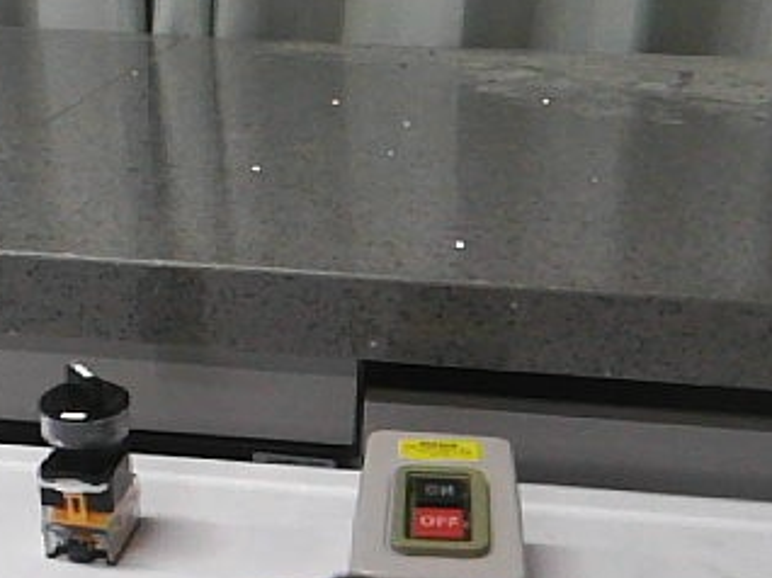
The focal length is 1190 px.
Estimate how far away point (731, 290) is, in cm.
48.5
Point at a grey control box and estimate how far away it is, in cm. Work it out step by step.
Position in the image: (440, 528)
Edges: (350, 565), (523, 565)
Apparent span = 523 - 350 = 173 px
Physical span ≈ 5.5 cm
Depth = focal length × physical span / apparent span = 1190 × 5.5 / 173 = 37.8 cm
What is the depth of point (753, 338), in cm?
47.8
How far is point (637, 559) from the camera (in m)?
0.474
